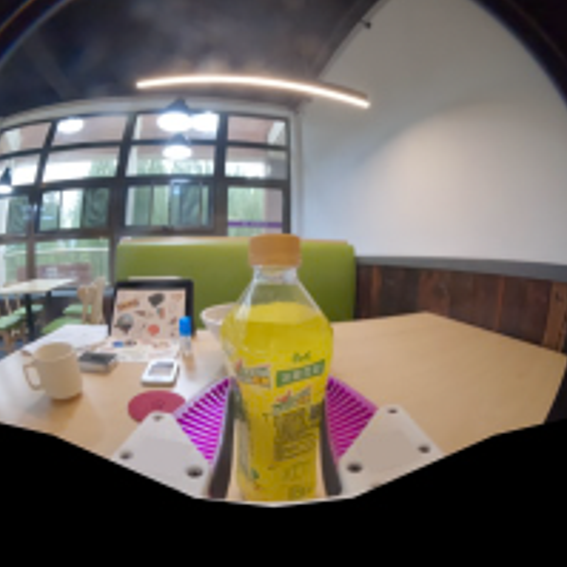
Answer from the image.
depth of the green bench seat at 212,269
Measure in meters. Number only.
1.21
Is the open laptop at 146,311 or the wooden table at 440,363 the nearer one?
wooden table
Which of point 354,81 and point 169,200 is the camera farther from?
point 169,200
Give the depth of point 428,220 relative to the camera. Measure in meters. Number only.
1.12
Guess how far point 123,178 is from the lens. Measure in meters. Number only.
2.28
